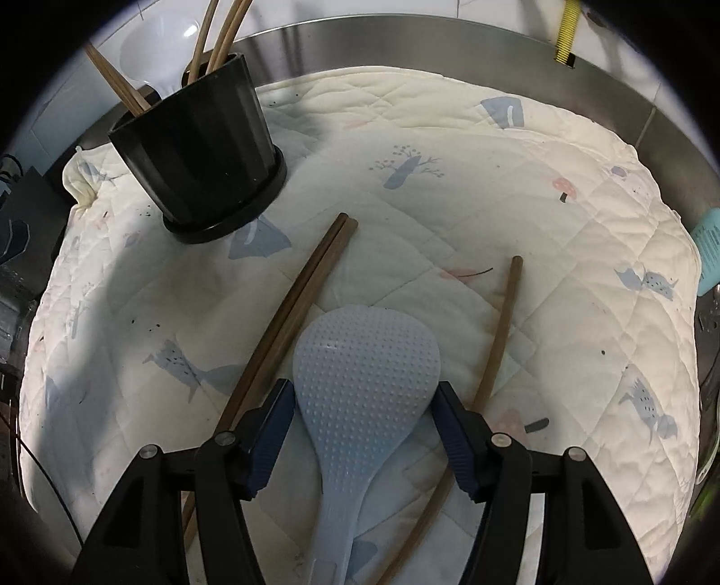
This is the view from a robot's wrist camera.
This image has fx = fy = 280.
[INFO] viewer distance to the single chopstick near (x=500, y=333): 12.6 cm
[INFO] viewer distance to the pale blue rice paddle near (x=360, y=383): 11.4 cm
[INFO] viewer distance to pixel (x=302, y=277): 14.7 cm
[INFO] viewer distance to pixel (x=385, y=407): 11.0 cm
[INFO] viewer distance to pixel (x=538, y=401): 11.1 cm
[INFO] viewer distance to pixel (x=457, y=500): 9.7 cm
